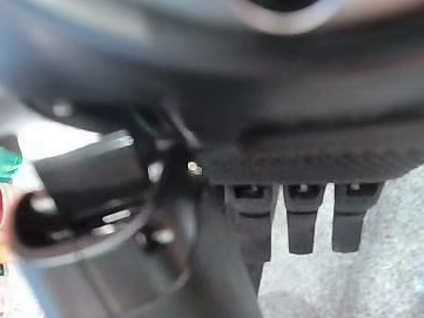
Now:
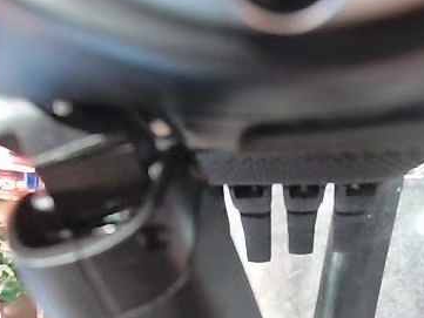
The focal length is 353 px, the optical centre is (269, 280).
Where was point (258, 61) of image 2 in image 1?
on the gripper
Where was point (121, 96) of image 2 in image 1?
on the gripper
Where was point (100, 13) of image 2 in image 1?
on the gripper
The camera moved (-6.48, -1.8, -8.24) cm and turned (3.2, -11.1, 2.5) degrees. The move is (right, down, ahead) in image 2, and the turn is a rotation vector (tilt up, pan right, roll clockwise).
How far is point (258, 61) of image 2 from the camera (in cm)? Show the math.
Match in image 1: it moves with the camera, so can't triangulate
Depth by eye ≈ 4.8 cm
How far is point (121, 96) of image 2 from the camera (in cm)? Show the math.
Match in image 1: it moves with the camera, so can't triangulate
Depth by eye ≈ 5.0 cm
